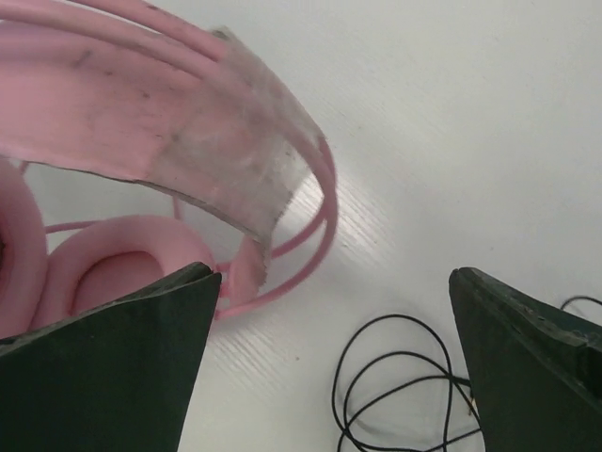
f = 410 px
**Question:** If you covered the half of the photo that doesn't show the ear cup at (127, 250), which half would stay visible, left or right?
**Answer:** left

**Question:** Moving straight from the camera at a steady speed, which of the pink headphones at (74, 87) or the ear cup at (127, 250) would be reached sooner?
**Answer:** the pink headphones

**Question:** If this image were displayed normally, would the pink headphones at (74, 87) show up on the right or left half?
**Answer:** left

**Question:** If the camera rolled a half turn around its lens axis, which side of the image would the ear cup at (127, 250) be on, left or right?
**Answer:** right

